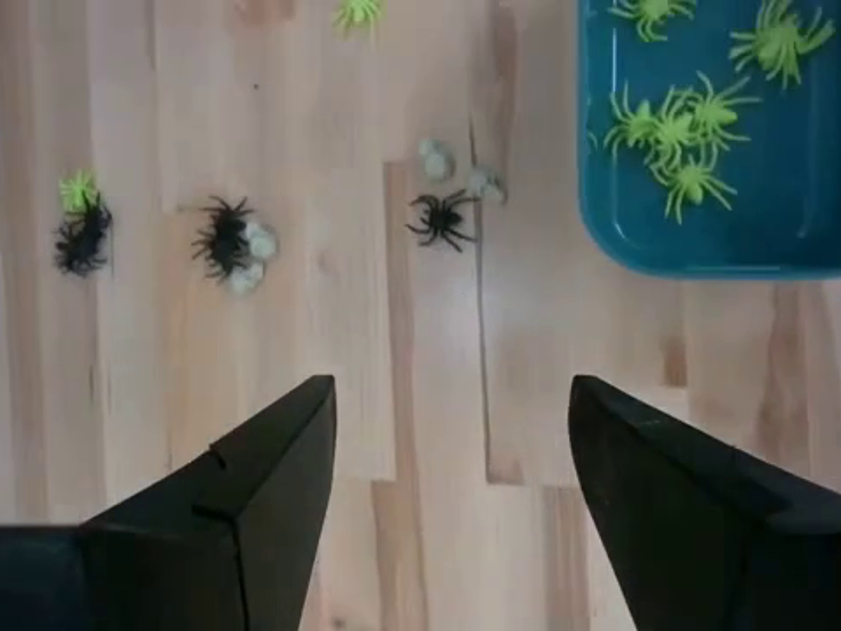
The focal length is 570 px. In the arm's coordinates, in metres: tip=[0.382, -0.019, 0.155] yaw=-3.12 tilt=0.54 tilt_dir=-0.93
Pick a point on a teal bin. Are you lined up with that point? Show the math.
Teal bin: at (829, 216)
Spot straight below the gripper: (548, 376)
Error right in the image ≈ 0.105 m
Error up in the image ≈ 0.062 m
Image right, in the arm's axes = (cos(yaw), sin(yaw)) = (cos(-3.12), sin(-3.12)) = (-1.000, -0.022)
Image up, in the arm's axes = (-sin(yaw), cos(yaw)) = (0.022, -1.000)
Move = error right × image right + error up × image up = 0.105 × (-1.000, -0.022) + 0.062 × (0.022, -1.000) = (-0.104, -0.064) m
Target = tip + move = (0.382, -0.019) + (-0.104, -0.064) = (0.278, -0.083) m
Distance to move = √((-0.104)² + (-0.064)²) = 0.122 m
Lined up (within 0.02 m)? 0.122 ≥ 0.02, so no
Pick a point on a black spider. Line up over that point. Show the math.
Black spider: at (223, 244)
Spot straight below the gripper: (548, 376)
Error right in the image ≈ -0.164 m
Error up in the image ≈ 0.067 m
Image right, in the arm's axes = (cos(yaw), sin(yaw)) = (cos(-3.12), sin(-3.12)) = (-1.000, -0.022)
Image up, in the arm's axes = (-sin(yaw), cos(yaw)) = (0.022, -1.000)
Move = error right × image right + error up × image up = -0.164 × (-1.000, -0.022) + 0.067 × (0.022, -1.000) = (0.165, -0.063) m
Target = tip + move = (0.382, -0.019) + (0.165, -0.063) = (0.547, -0.082) m
Distance to move = √(0.165² + (-0.063)²) = 0.177 m
Already lined up (within 0.02 m)? 0.177 ≥ 0.02, so no
